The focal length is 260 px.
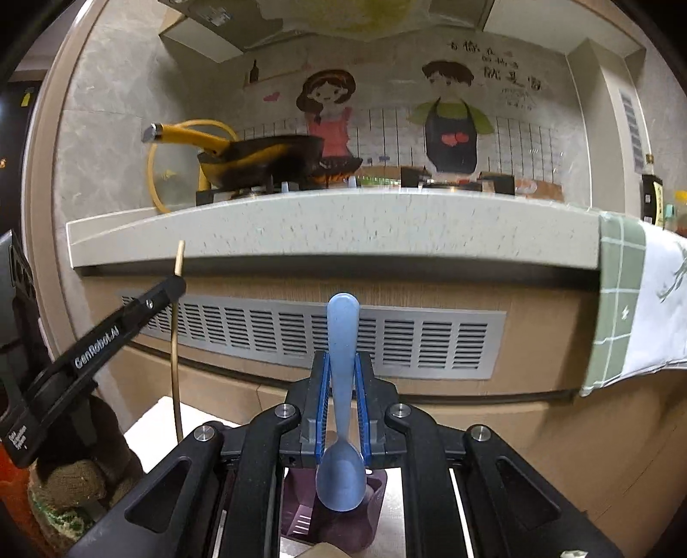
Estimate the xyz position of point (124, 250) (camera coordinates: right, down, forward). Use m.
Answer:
(-0.321, -0.060, 0.288)

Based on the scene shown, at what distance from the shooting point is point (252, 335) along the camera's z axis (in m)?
0.298

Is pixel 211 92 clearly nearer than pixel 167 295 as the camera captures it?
No

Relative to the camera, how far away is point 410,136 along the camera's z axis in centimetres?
66.8

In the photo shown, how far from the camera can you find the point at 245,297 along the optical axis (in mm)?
285

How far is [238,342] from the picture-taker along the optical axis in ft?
1.008

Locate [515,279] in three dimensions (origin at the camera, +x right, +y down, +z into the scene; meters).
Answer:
(0.166, -0.011, 0.213)

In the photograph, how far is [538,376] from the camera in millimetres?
232

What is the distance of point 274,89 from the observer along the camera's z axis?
697 millimetres

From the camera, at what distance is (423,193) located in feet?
0.624

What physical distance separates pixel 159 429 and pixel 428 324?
0.446 m

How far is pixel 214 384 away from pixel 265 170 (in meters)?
0.410

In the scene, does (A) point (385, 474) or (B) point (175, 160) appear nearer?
(A) point (385, 474)

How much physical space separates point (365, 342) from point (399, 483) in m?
0.196

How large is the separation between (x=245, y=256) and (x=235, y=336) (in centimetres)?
10.3

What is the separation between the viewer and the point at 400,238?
205 mm

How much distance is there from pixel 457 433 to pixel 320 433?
41mm

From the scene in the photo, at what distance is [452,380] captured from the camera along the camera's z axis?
10.16 inches

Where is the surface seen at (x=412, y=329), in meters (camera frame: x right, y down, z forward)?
(0.069, 0.038, 0.251)

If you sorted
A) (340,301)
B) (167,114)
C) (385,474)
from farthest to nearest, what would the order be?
(167,114), (385,474), (340,301)

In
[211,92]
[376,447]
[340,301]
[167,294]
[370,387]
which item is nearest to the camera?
[376,447]

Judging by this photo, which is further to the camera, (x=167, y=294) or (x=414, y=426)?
(x=167, y=294)

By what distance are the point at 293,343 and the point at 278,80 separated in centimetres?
90.0
